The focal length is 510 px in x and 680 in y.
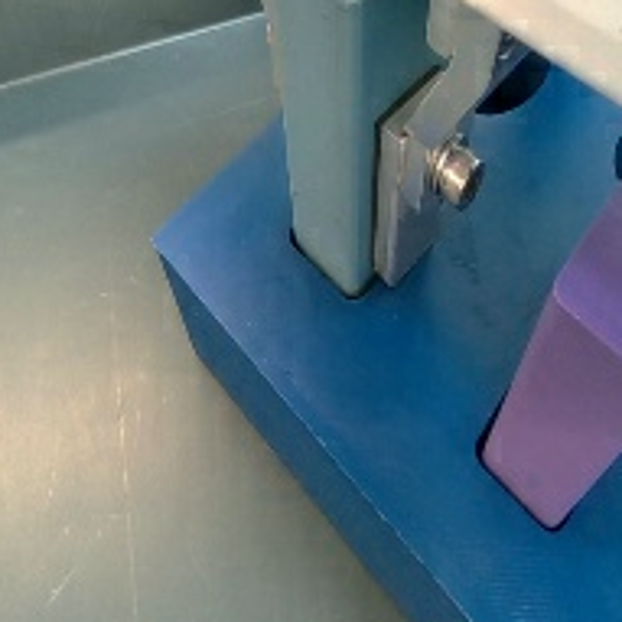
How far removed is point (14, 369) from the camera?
19.2 centimetres

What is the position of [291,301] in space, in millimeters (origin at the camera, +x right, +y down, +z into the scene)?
(-5, -2, 137)

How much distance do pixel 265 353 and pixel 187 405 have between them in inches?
2.46

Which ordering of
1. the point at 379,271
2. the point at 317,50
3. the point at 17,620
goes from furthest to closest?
the point at 17,620 > the point at 379,271 > the point at 317,50

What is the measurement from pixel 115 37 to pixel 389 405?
227 mm

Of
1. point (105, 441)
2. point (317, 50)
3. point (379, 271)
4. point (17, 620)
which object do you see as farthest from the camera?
point (105, 441)

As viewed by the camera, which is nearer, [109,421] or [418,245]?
[418,245]

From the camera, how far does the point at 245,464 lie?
171 mm

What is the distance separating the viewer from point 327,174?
12.4cm

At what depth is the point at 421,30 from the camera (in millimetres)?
108

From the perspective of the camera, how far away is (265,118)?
0.796ft

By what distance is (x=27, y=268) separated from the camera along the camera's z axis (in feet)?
0.698

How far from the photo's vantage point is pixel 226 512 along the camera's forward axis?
164 millimetres

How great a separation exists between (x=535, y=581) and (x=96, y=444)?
0.465 ft

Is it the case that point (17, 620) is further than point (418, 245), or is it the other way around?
point (17, 620)

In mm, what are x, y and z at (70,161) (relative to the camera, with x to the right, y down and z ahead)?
(-111, -52, 238)

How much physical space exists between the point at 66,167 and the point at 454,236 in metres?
0.183

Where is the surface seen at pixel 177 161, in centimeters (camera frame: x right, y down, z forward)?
(-6.1, -5.1, 23.4)

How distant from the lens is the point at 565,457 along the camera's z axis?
8.9 centimetres

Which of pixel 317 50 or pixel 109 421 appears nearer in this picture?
pixel 317 50

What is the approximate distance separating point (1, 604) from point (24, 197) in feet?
0.432

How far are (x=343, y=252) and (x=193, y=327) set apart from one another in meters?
0.059

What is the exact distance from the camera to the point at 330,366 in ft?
0.419
